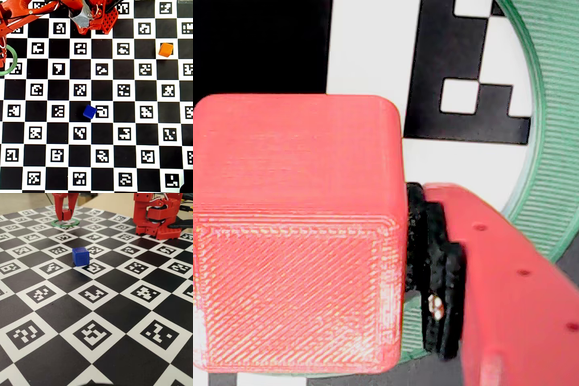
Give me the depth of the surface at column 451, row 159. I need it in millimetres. 89
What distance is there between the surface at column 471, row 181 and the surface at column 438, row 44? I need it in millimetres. 24
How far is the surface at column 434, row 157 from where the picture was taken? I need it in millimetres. 89
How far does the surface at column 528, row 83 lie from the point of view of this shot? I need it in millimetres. 84
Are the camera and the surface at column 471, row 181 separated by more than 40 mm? yes
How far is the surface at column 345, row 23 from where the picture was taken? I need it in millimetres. 81
